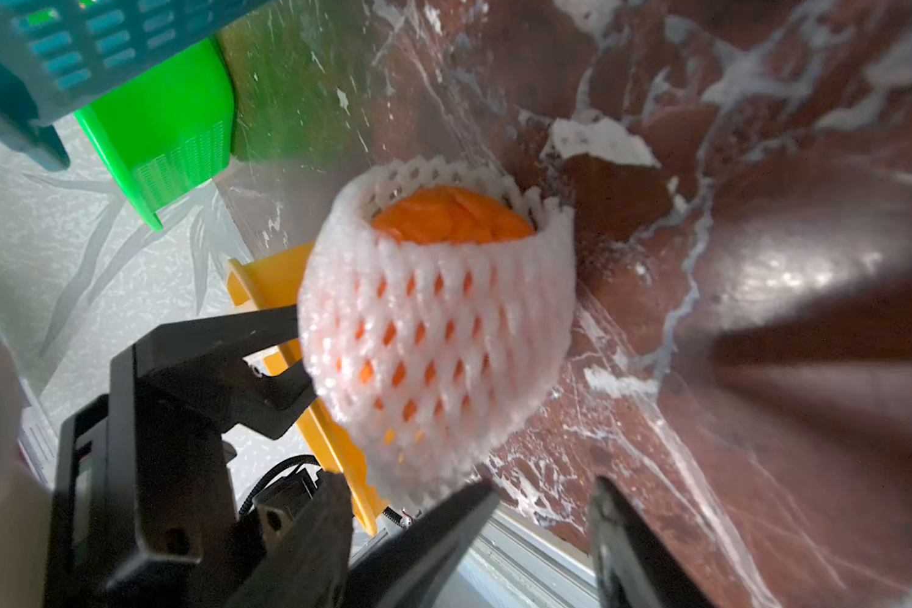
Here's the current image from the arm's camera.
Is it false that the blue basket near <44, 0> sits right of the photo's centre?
Yes.
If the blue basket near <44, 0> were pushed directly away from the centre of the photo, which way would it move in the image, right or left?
Left.
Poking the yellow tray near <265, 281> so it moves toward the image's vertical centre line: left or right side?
Left.
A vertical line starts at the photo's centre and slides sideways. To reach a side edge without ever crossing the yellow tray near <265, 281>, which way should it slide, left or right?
Right.
